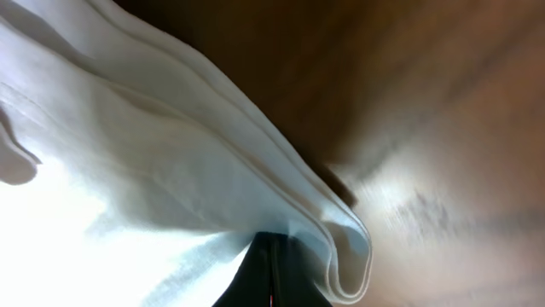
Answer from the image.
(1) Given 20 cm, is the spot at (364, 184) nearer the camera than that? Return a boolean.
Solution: true
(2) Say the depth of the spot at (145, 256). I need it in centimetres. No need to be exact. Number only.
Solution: 10
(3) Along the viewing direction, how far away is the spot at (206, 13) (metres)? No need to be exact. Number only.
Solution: 0.06
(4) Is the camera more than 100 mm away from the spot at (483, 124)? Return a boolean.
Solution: false
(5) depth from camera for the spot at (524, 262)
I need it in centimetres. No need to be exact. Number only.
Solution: 9
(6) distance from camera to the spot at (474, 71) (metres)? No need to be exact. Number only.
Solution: 0.07
